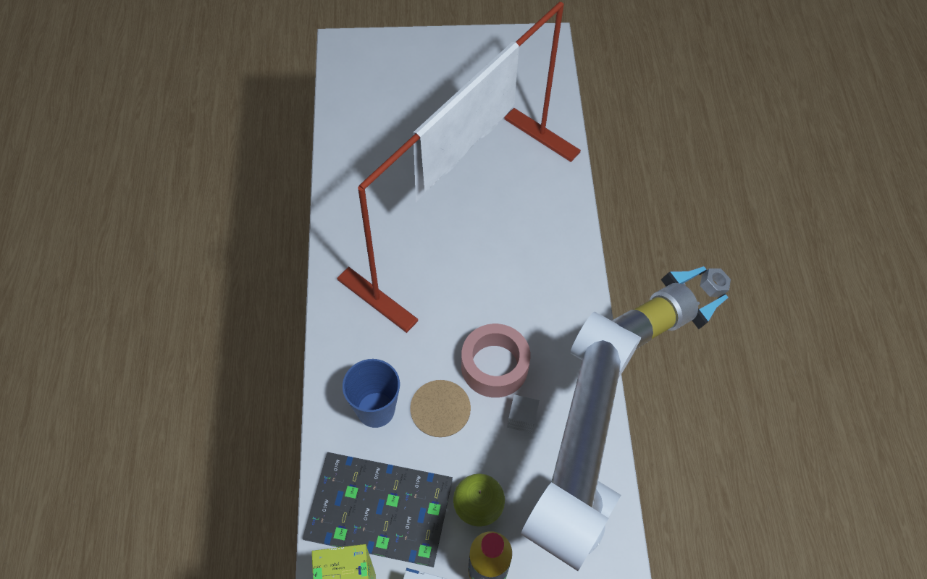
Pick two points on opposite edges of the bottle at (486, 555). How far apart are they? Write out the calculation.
Real size ≈ 5.8 cm
Endpoints: (469, 555), (512, 555)
Size in pixels = 512 - 469 = 43 px
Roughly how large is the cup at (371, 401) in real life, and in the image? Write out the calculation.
Real size ≈ 10.6 cm
Endpoints: (371, 359), (371, 427)
Size in pixels = 427 - 359 = 68 px
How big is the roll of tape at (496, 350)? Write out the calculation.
Real size ≈ 12.0 cm
Endpoints: (496, 323), (496, 397)
Size in pixels = 397 - 323 = 74 px
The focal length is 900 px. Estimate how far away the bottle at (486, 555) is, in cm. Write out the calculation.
Distance = focal length · real size / size in pixels = 900 · 5.8 / 43 = 121.4 cm
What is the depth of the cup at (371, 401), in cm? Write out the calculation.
Distance = focal length · real size / size in pixels = 900 · 10.6 / 68 = 140.3 cm
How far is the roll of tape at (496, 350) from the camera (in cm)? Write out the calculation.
Distance = focal length · real size / size in pixels = 900 · 12.0 / 74 = 145.9 cm
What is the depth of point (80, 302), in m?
2.598
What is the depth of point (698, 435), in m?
2.431
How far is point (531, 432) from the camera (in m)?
1.427
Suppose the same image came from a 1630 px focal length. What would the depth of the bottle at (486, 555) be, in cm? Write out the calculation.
Distance = focal length · real size / size in pixels = 1630 · 5.8 / 43 = 219.9 cm
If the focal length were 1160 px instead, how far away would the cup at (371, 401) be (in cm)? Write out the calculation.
Distance = focal length · real size / size in pixels = 1160 · 10.6 / 68 = 180.8 cm
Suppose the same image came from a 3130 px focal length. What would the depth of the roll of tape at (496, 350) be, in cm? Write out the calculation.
Distance = focal length · real size / size in pixels = 3130 · 12.0 / 74 = 507.6 cm
